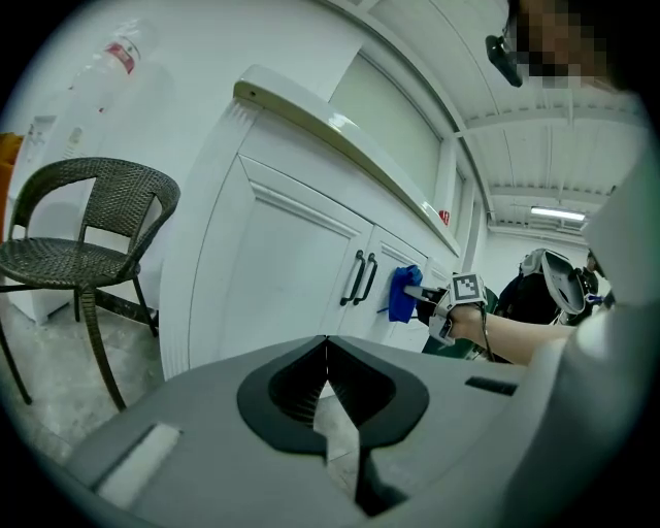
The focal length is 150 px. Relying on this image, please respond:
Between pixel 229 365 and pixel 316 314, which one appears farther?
pixel 316 314

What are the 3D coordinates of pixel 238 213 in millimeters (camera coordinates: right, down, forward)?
(-126, -67, 200)

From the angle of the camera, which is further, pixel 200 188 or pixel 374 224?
pixel 374 224

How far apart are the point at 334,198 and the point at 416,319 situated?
555 millimetres

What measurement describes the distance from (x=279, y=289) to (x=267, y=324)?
0.070 meters

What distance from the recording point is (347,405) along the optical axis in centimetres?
8.0

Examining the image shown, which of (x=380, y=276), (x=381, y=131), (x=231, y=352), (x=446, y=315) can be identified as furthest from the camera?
(x=381, y=131)

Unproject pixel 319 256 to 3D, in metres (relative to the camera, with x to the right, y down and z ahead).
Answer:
(-0.015, -0.009, 0.283)

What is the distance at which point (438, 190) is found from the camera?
5.216 feet

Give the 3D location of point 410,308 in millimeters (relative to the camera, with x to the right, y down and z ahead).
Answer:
(228, 130, 386)

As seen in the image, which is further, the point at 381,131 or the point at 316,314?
the point at 381,131

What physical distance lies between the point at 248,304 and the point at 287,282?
7.5 cm

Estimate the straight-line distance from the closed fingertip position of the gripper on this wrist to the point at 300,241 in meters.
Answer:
0.181

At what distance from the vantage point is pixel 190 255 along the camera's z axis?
175 mm

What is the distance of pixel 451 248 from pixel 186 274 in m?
0.858

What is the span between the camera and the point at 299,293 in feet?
0.909

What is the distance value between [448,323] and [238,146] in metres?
0.498

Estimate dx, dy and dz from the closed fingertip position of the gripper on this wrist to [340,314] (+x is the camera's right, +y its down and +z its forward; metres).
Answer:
(0.022, 0.065, 0.226)

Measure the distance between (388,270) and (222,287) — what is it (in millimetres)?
367

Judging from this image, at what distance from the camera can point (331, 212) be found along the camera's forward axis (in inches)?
10.79

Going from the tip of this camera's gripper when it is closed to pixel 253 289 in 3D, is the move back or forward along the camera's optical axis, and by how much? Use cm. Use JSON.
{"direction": "forward", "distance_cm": 12.4}

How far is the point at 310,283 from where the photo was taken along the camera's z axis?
0.935 ft

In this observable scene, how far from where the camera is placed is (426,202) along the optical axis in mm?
391

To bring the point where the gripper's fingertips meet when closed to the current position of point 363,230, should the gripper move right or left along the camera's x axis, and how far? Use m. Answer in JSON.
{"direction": "right", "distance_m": 0.069}

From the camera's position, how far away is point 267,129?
18.8 cm

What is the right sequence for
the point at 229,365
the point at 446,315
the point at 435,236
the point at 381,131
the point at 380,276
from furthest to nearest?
the point at 381,131, the point at 435,236, the point at 380,276, the point at 446,315, the point at 229,365

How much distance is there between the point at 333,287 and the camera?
0.312 meters
